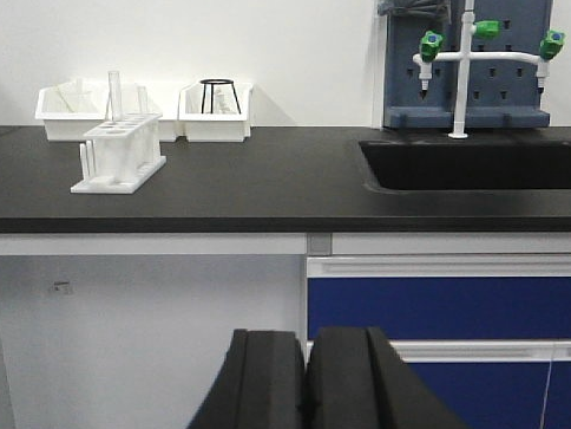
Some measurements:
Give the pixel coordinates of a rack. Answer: <119, 155>
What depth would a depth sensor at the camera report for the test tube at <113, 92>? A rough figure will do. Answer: 1.0 m from the camera.
